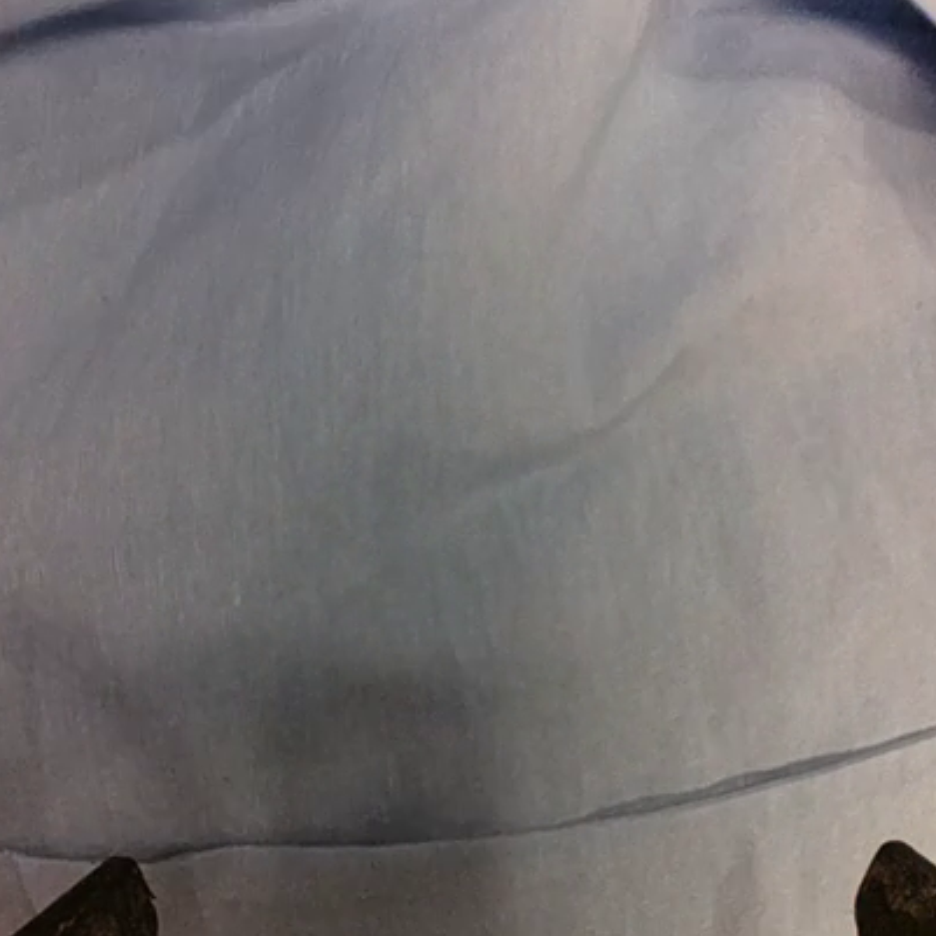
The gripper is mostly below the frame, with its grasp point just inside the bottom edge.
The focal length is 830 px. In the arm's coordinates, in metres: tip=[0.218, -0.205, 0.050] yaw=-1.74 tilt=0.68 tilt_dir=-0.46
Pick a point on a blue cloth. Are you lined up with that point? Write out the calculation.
Blue cloth: at (463, 402)
Spot straight below the gripper: (454, 846)
Offset right in the image ≈ 0.002 m
Offset up in the image ≈ 0.075 m
Image right, in the arm's axes = (cos(yaw), sin(yaw)) = (cos(-1.74), sin(-1.74)) = (-0.168, -0.986)
Image up, in the arm's axes = (-sin(yaw), cos(yaw)) = (0.986, -0.168)
Move = offset right × image right + offset up × image up = 0.002 × (-0.168, -0.986) + 0.075 × (0.986, -0.168) = (0.074, -0.015) m
Goal = tip + move = (0.218, -0.205) + (0.074, -0.015) = (0.292, -0.220) m
Length of the move = √(0.074² + (-0.015)²) = 0.076 m
Lined up (within 0.02 m)? 0.076 ≥ 0.02, so no
